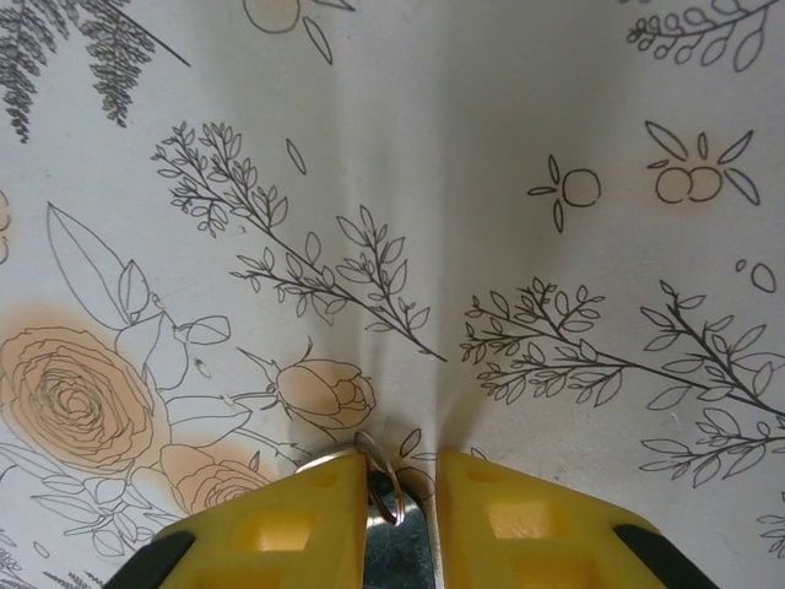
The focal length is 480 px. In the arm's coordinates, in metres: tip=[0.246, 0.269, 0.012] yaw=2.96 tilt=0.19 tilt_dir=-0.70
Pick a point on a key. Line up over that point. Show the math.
Key: pixel (400, 545)
Going straight down, the gripper lands at: (403, 471)
Gap right in the image ≈ -0.001 m
Gap up in the image ≈ -0.017 m
Image right, in the arm's axes = (cos(yaw), sin(yaw)) = (cos(2.96), sin(2.96)) = (-0.984, 0.181)
Image up, in the arm's axes = (-sin(yaw), cos(yaw)) = (-0.181, -0.984)
Move = gap right × image right + gap up × image up = -0.001 × (-0.984, 0.181) + (-0.017) × (-0.181, -0.984) = (0.004, 0.017) m
Target = tip + move = (0.246, 0.269) + (0.004, 0.017) = (0.250, 0.286) m
Length of the move = √(0.004² + 0.017²) = 0.017 m
Lined up to begin with (within 0.02 m)? 0.017 < 0.02, so yes
